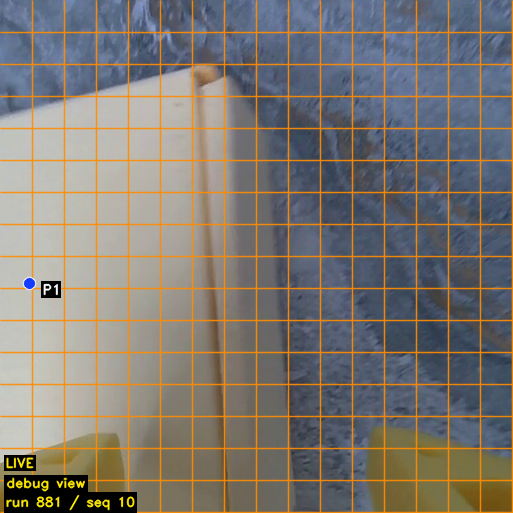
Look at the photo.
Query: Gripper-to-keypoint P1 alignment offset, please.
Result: left 51 mm, up 21 mm
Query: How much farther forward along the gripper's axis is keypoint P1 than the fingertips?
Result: 32 mm
